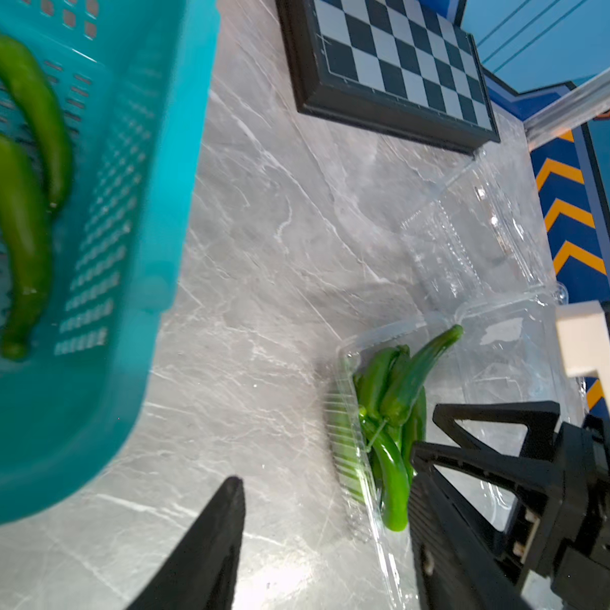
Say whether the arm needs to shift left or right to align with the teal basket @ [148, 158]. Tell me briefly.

The answer is left.

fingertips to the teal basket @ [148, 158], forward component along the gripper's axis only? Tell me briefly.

8.4 cm more.

